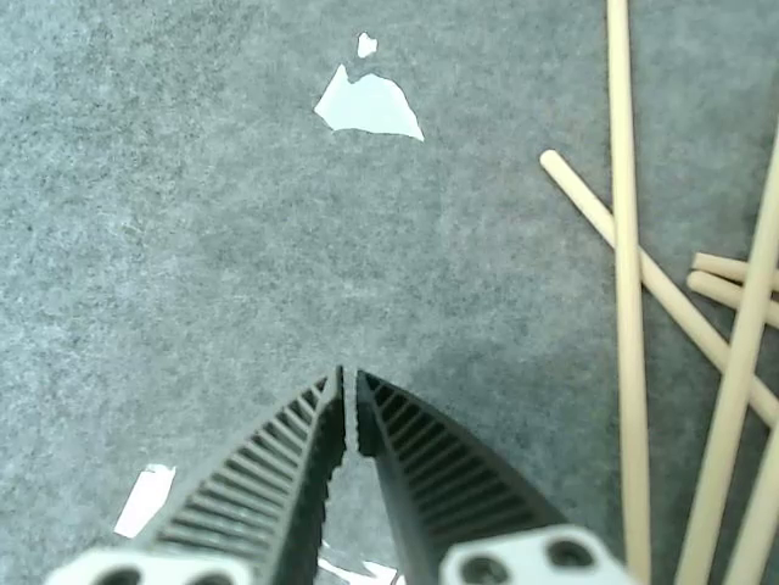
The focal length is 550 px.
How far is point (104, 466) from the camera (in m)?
0.15
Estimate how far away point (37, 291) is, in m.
0.17
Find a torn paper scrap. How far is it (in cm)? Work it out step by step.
Location: (371, 104)
Edge pixels: (368, 130), (374, 76)
Apparent size = sqrt((374 - 368)**2 + (130 - 76)**2) = 54 px
Physical size ~ 1.7 cm
Distance from the camera = focal length * physical size / apparent size = 550 * 1.7 / 54 = 17.3 cm
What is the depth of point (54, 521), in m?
0.15
